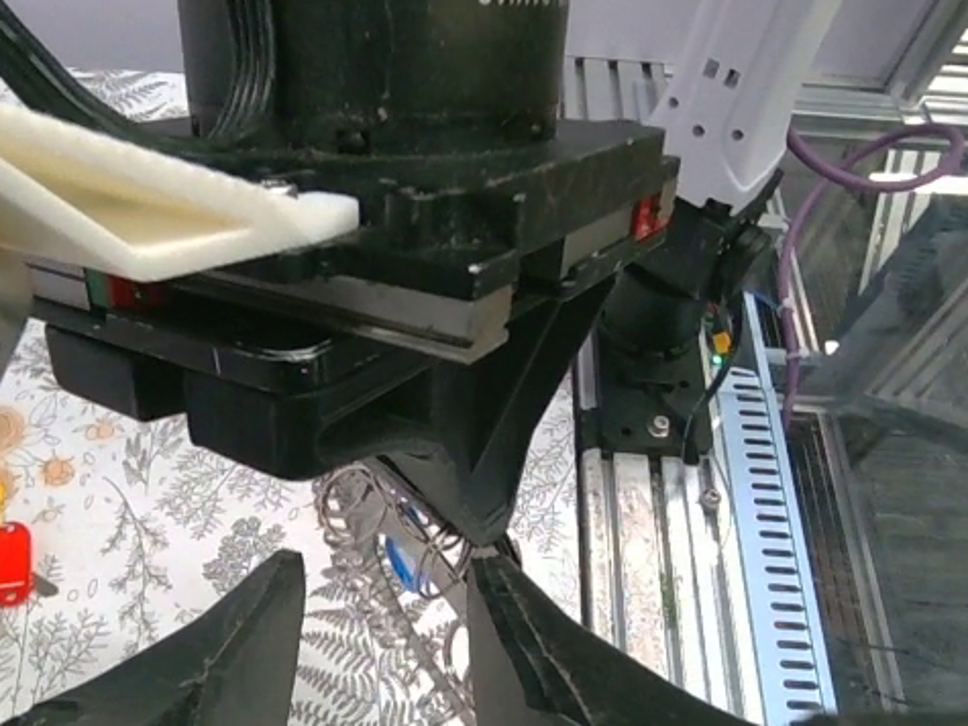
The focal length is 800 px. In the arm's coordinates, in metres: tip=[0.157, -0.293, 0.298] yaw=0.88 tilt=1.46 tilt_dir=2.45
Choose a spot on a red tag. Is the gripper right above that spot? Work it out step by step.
Red tag: at (13, 541)
Spot straight below the gripper: (379, 570)
Error right in the picture: about -0.210 m
Error up in the picture: about 0.148 m
Picture right, in the arm's axes = (cos(yaw), sin(yaw)) = (cos(0.88), sin(0.88)) = (0.637, 0.771)
Picture up, in the arm's axes = (-sin(yaw), cos(yaw)) = (-0.771, 0.637)
Move = error right * picture right + error up * picture up = -0.210 * (0.637, 0.771) + 0.148 * (-0.771, 0.637) = (-0.248, -0.068) m
New position = tip + move = (0.157, -0.293) + (-0.248, -0.068) = (-0.091, -0.361) m
Length of the move = sqrt((-0.248)^2 + (-0.068)^2) = 0.257 m
Lined up (within 0.02 m)? 0.257 >= 0.02, so no
